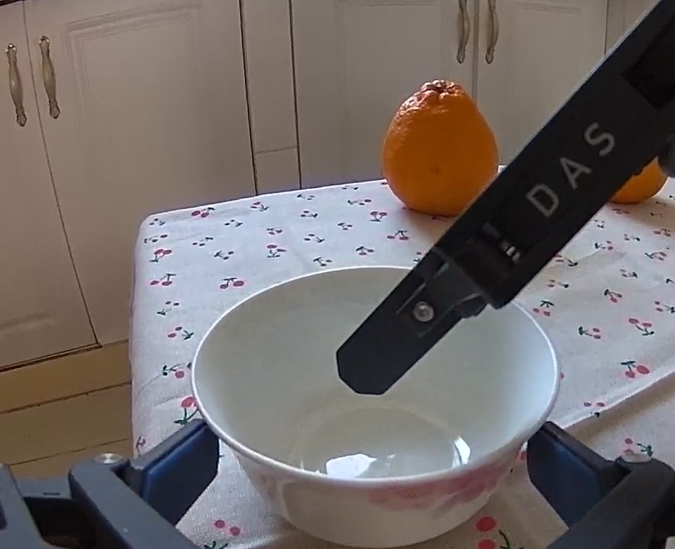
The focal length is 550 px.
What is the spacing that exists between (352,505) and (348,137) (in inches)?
38.58

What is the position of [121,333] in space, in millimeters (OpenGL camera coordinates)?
(-442, -116, -1059)

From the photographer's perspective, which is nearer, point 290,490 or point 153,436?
point 290,490

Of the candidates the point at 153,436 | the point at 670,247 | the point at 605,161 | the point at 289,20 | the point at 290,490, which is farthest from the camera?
the point at 289,20

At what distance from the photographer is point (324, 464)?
17.5 cm

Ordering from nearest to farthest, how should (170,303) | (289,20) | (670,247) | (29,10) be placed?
(170,303) → (670,247) → (29,10) → (289,20)

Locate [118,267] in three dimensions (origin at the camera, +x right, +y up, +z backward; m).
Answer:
(-0.419, 0.015, -1.000)

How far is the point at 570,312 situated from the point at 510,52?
0.961m

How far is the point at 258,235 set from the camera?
14.41 inches

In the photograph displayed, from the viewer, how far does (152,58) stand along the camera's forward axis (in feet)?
2.802

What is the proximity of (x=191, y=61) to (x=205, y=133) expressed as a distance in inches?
5.26

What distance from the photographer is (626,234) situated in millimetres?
357

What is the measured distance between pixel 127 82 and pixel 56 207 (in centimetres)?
25.6

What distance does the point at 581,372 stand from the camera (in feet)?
0.752

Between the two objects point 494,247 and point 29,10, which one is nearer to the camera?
point 494,247

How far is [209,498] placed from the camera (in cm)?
17.7

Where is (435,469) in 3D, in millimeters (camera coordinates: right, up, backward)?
(31, -63, -169)

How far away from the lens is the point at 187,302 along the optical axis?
0.296 m

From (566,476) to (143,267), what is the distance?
0.291m

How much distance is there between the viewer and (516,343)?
167 mm

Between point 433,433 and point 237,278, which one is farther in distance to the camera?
point 237,278

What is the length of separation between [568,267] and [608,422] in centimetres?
13.8

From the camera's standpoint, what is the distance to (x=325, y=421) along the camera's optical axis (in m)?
0.190
